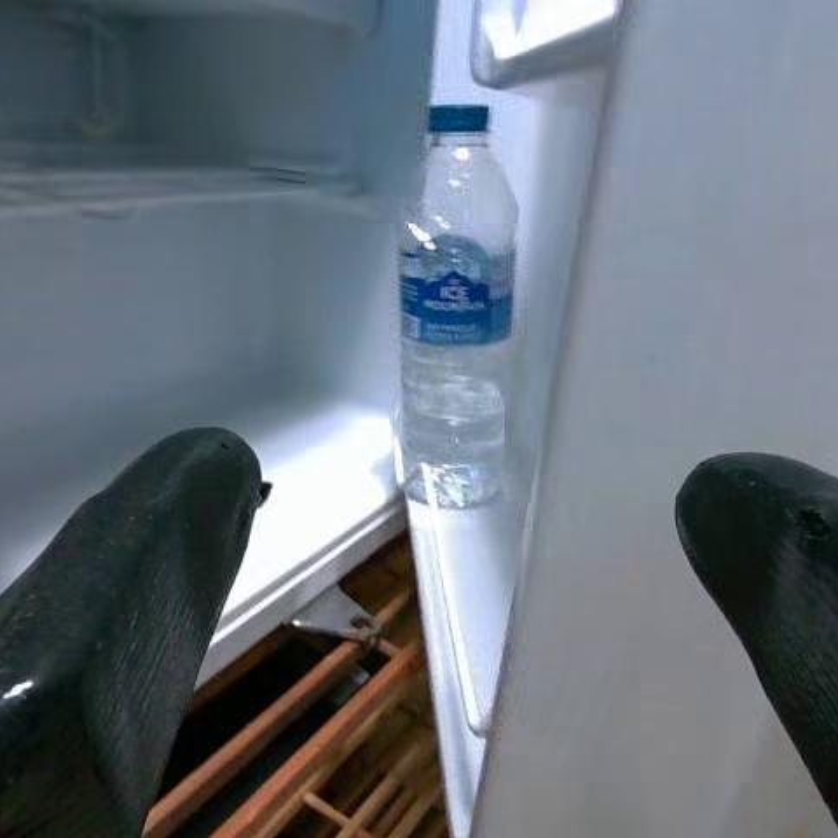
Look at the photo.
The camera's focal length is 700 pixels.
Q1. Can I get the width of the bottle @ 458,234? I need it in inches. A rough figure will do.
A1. The estimated width of the bottle @ 458,234 is 2 inches.

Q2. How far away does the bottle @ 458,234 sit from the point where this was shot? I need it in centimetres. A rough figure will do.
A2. From where the picture was taken, the bottle @ 458,234 is about 33 centimetres away.

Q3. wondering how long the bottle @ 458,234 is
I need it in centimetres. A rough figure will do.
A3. The estimated length of the bottle @ 458,234 is 21 centimetres.

